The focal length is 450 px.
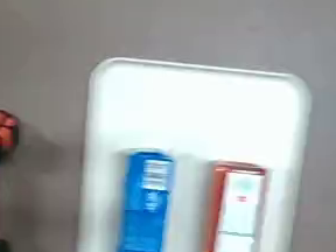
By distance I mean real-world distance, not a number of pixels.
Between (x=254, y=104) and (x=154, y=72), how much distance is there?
12.9 cm

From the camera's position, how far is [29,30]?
22.34 inches

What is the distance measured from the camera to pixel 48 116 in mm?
570

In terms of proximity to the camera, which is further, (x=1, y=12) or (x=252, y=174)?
(x=1, y=12)

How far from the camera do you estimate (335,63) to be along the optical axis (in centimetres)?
57.1

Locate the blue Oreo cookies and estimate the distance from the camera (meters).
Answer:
(144, 224), 0.516 meters

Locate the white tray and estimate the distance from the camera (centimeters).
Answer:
(190, 104), 57.0 centimeters

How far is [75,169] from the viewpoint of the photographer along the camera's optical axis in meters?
0.571

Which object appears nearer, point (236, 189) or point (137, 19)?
point (236, 189)

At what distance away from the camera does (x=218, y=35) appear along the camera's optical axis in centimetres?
56.9

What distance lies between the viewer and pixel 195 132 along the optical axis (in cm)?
57.1

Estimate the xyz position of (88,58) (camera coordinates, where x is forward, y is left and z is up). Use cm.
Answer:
(56.9, 9.9, 8.1)

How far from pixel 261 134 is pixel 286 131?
3.0 cm

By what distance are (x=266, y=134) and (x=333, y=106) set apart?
0.287 feet

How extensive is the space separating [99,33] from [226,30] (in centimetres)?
15.4

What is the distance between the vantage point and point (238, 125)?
1.874 ft

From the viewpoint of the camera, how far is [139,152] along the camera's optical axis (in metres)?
0.570

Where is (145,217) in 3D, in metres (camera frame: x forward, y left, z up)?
(0.516, 0.026, -0.107)

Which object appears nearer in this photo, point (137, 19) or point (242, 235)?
point (242, 235)

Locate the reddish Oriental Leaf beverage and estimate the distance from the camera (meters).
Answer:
(236, 231), 0.516 meters
